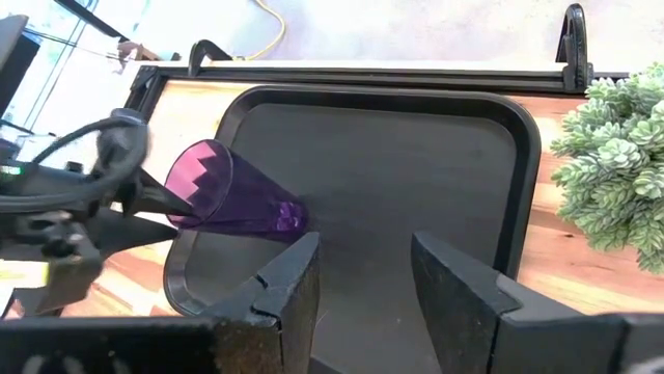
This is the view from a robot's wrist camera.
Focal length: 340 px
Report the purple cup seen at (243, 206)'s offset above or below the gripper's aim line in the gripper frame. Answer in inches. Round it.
3 inches down
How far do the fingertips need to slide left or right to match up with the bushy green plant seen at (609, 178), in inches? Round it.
7 inches to the right
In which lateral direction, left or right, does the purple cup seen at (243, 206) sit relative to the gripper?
Left
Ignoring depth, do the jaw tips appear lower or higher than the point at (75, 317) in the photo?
Higher
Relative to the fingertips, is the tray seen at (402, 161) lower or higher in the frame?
Higher
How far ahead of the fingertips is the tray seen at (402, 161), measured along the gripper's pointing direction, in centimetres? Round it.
30 centimetres
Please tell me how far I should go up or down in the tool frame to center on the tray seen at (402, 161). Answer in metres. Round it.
0.06 metres down
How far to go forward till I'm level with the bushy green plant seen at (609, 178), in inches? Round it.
5 inches
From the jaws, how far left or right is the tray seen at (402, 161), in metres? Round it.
0.07 metres to the right
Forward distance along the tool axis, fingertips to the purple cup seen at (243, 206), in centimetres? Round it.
21 centimetres
